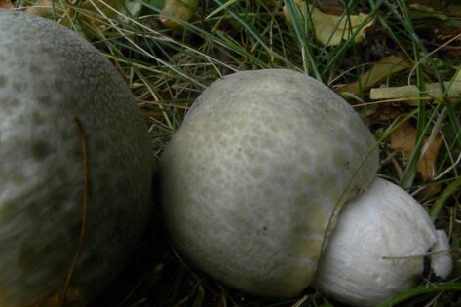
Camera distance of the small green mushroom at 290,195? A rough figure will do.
Roughly 0.23 m from the viewpoint.
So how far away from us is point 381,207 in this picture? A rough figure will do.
Looks like 0.24 m.
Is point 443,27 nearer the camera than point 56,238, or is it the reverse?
Point 56,238 is nearer.
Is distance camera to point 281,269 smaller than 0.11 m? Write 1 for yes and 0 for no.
0
